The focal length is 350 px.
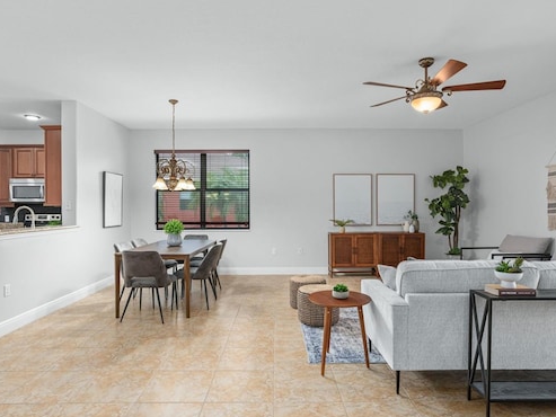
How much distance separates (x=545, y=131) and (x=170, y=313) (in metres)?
5.20

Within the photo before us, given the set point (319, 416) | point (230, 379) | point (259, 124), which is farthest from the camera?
point (259, 124)

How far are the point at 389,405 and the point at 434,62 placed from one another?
3.04 m

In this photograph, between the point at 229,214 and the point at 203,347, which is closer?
the point at 203,347

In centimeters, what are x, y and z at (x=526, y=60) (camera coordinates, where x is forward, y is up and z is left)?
(342, 145, -243)

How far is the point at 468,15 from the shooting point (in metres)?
2.62

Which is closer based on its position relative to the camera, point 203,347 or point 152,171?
point 203,347

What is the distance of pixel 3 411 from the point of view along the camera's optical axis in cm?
216

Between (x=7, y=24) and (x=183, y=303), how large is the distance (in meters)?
3.30

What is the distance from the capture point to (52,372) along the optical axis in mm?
2669

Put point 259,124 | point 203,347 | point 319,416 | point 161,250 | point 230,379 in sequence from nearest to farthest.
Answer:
point 319,416 < point 230,379 < point 203,347 < point 161,250 < point 259,124

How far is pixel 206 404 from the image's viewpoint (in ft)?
7.24

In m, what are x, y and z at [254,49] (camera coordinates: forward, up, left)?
(3.19, 1.44, 0.21)

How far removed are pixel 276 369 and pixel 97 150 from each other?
14.2 feet

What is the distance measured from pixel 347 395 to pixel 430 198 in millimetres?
5007

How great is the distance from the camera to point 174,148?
20.0 feet

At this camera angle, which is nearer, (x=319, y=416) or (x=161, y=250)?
(x=319, y=416)

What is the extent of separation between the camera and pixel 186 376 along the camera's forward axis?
257 centimetres

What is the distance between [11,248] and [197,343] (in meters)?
2.20

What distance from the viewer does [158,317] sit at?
3977 mm

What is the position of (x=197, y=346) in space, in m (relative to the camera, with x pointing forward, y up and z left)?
(3.14, -1.24, 0.72)

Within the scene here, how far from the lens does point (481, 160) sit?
588cm

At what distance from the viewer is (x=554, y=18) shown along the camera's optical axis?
105 inches
